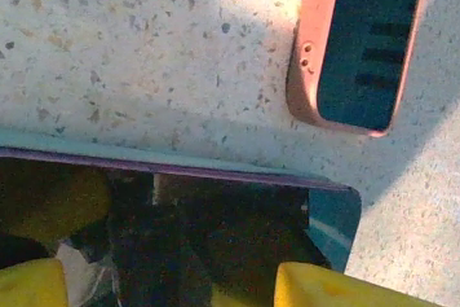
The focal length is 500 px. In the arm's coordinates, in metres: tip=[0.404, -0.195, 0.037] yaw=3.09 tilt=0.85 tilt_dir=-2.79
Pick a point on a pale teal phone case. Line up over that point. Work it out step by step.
Pale teal phone case: pixel (67, 147)
Where the gripper would land: (108, 259)
Gap right in the picture ≈ -0.005 m
Gap up in the picture ≈ 0.024 m
Picture right, in the arm's axes = (cos(yaw), sin(yaw)) = (cos(3.09), sin(3.09)) = (-0.999, 0.052)
Picture up, in the arm's axes = (-sin(yaw), cos(yaw)) = (-0.052, -0.999)
Move = gap right × picture right + gap up × picture up = -0.005 × (-0.999, 0.052) + 0.024 × (-0.052, -0.999) = (0.004, -0.024) m
New position = tip + move = (0.404, -0.195) + (0.004, -0.024) = (0.408, -0.219) m
Distance to move = √(0.004² + (-0.024)²) = 0.024 m
Lined up to begin with (within 0.02 m)? 0.024 ≥ 0.02, so no
